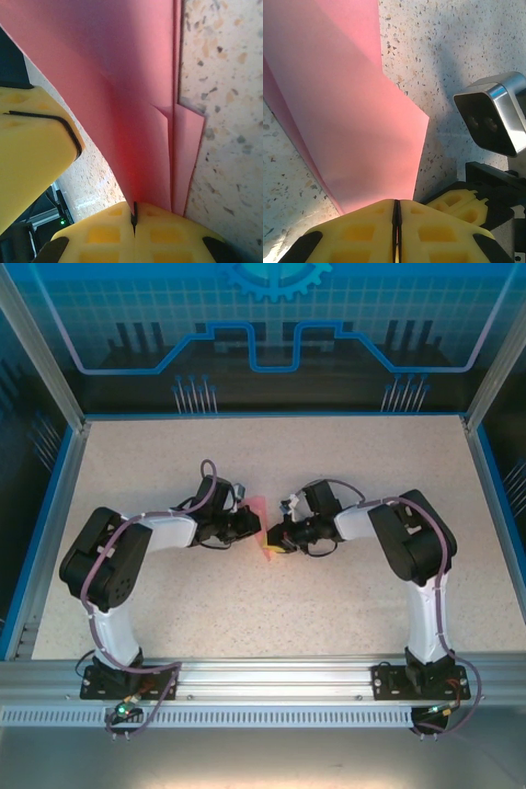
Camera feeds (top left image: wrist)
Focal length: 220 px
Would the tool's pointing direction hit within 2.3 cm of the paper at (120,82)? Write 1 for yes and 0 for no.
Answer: 0
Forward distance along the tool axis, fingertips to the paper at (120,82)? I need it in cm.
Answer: Roughly 0.6 cm ahead of the tips.
